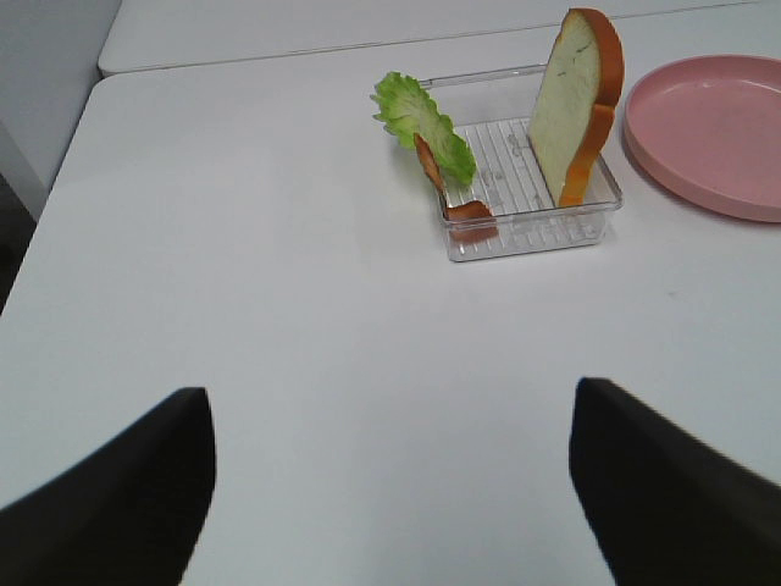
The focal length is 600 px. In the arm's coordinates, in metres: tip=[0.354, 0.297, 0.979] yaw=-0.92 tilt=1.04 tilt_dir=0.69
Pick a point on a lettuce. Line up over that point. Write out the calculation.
Lettuce: pixel (408, 109)
Where the gripper would land: below the image
Error right in the image: about 0.008 m
Error up in the image: about 0.371 m
Image right, in the arm's axes = (cos(yaw), sin(yaw)) = (cos(-0.92), sin(-0.92)) = (0.606, -0.796)
Image up, in the arm's axes = (-sin(yaw), cos(yaw)) = (0.796, 0.606)
Move = error right * image right + error up * image up = 0.008 * (0.606, -0.796) + 0.371 * (0.796, 0.606) = (0.300, 0.218) m
Goal = tip + move = (0.354, 0.297) + (0.300, 0.218) = (0.654, 0.515) m
Distance to move = sqrt(0.300^2 + 0.218^2) = 0.371 m
Lined up to begin with (within 0.02 m)? 0.371 >= 0.02, so no
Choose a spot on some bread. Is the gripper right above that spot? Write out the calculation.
Bread: pixel (579, 97)
Where the gripper would land: below the image
Error right in the image: about 0.135 m
Error up in the image: about 0.331 m
Image right, in the arm's axes = (cos(yaw), sin(yaw)) = (cos(-0.92), sin(-0.92)) = (0.606, -0.796)
Image up, in the arm's axes = (-sin(yaw), cos(yaw)) = (0.796, 0.606)
Move = error right * image right + error up * image up = 0.135 * (0.606, -0.796) + 0.331 * (0.796, 0.606) = (0.345, 0.093) m
Goal = tip + move = (0.354, 0.297) + (0.345, 0.093) = (0.699, 0.390) m
Distance to move = sqrt(0.345^2 + 0.093^2) = 0.357 m
Lined up (within 0.02 m)? 0.357 >= 0.02, so no
